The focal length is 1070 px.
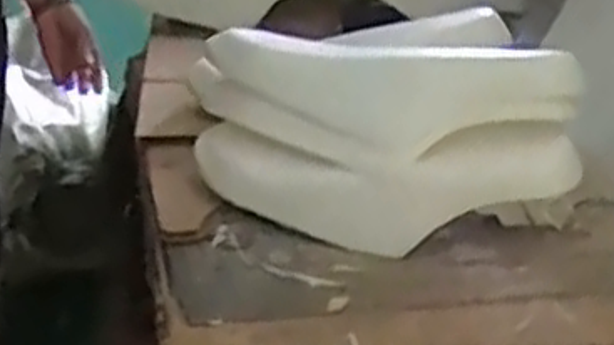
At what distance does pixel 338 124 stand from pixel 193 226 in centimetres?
22.6

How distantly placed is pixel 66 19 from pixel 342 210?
0.556 metres

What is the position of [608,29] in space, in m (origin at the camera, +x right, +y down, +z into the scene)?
(0.511, -0.242, 1.776)

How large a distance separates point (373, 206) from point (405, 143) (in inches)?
3.51

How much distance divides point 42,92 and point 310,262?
1.557m

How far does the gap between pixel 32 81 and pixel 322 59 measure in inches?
61.43

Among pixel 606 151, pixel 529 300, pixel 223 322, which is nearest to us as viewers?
pixel 223 322

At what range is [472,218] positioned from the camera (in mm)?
1373

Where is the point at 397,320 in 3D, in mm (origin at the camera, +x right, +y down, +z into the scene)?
(101, 165, 1199)

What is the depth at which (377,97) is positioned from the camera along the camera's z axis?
126.1 centimetres

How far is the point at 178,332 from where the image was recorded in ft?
3.740

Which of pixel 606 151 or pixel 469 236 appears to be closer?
pixel 469 236

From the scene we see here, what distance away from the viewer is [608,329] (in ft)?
4.056

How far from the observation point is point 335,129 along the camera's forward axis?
1.281 metres

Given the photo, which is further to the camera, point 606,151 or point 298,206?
point 606,151

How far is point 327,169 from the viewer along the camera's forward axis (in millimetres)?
1295

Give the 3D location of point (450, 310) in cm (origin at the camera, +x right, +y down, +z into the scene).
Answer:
(16.7, 16.0, 123.7)

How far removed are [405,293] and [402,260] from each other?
0.215 feet

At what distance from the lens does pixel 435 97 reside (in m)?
1.246

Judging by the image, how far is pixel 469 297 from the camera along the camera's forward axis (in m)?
1.263

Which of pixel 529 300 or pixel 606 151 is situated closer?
pixel 529 300

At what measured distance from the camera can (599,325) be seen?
4.072 ft

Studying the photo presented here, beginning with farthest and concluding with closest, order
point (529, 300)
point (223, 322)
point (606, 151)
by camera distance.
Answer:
point (606, 151) → point (529, 300) → point (223, 322)
